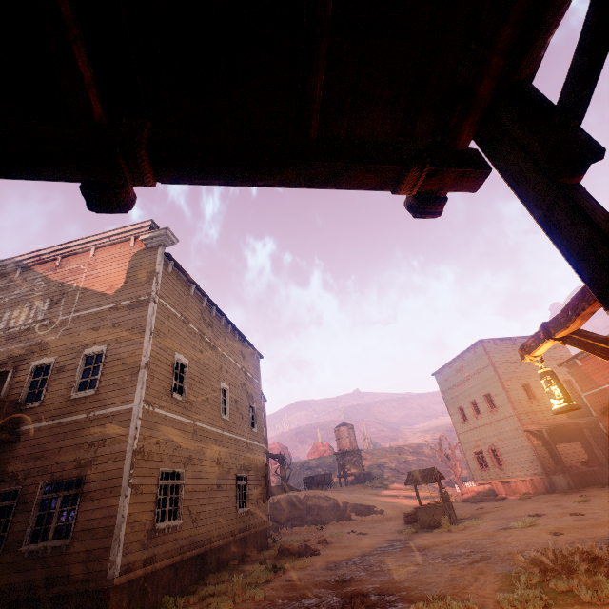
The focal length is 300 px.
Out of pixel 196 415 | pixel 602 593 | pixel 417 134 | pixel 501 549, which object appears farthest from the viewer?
pixel 196 415

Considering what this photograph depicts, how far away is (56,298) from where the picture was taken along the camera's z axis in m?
12.3

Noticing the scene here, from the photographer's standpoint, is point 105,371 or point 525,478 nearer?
point 105,371

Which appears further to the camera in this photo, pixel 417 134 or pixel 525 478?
pixel 525 478

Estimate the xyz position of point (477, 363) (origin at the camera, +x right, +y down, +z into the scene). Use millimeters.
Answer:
(14968, 5154, 26391)

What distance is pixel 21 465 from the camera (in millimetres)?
8961

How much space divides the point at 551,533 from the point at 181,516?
11.4m

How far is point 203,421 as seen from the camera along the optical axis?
497 inches

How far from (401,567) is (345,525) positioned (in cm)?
1333

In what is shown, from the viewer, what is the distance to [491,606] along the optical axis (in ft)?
17.1

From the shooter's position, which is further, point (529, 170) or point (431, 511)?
point (431, 511)

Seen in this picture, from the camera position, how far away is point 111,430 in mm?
8945

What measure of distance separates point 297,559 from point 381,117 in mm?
14897

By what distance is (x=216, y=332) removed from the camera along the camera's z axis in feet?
52.4

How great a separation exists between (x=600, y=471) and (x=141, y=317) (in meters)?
27.9

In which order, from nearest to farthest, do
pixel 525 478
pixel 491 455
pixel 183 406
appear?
pixel 183 406, pixel 525 478, pixel 491 455

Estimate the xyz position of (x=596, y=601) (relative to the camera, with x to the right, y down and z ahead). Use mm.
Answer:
(4501, 4589, 4699)

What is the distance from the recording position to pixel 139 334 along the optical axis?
10.5 metres

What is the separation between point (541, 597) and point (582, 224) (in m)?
7.29

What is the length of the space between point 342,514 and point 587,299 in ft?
79.0

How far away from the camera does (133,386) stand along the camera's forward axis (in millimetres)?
9531

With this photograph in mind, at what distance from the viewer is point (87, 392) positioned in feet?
31.9

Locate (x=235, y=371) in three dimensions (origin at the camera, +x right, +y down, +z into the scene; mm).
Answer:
(-3922, 3814, 17312)
